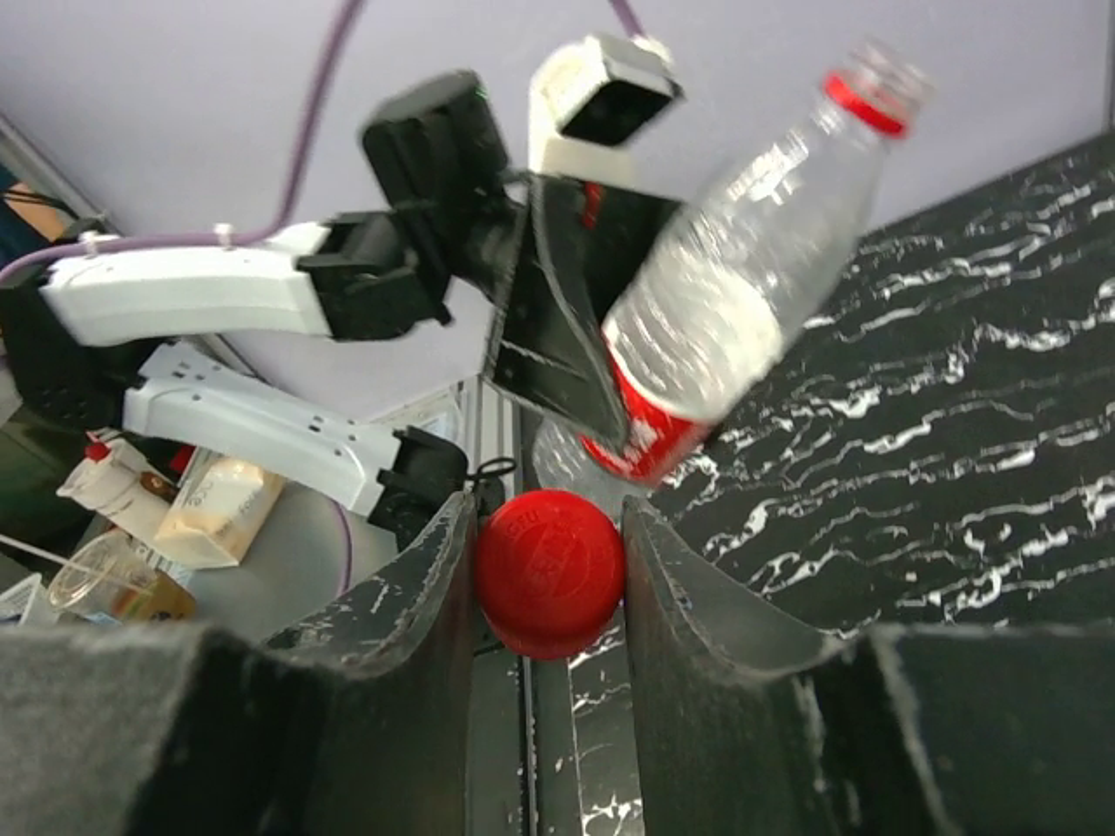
1. Suppose a sound pulse were emitted from the camera. Which would it hit sooner, the red cap at (x=547, y=549) or the bottle at (x=750, y=260)?
a. the red cap b. the bottle
a
2. To drag a cursor across this photo from the red cap at (x=547, y=549) to the bottle at (x=750, y=260), which way would you move the mouse, right or left?
a. left b. right
b
3. If the bottle at (x=750, y=260) is nudged a bit to the left in the camera view, does the horizontal gap between it and the red cap at (x=547, y=549) shrink?
a. yes b. no
a
